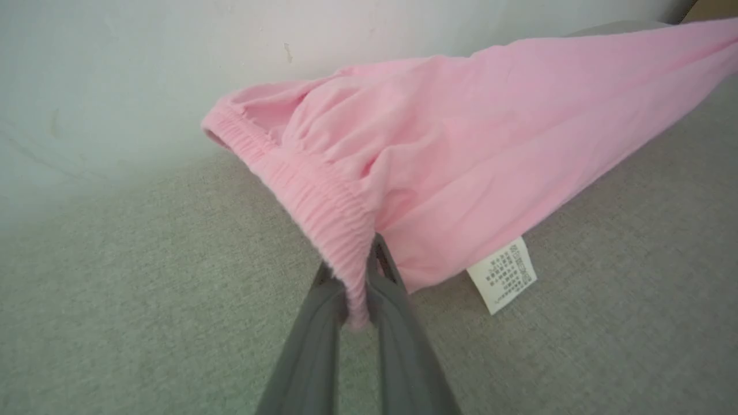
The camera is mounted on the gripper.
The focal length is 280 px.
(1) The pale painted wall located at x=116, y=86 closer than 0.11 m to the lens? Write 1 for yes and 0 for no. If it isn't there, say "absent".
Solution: 0
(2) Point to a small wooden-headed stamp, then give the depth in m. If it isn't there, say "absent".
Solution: absent
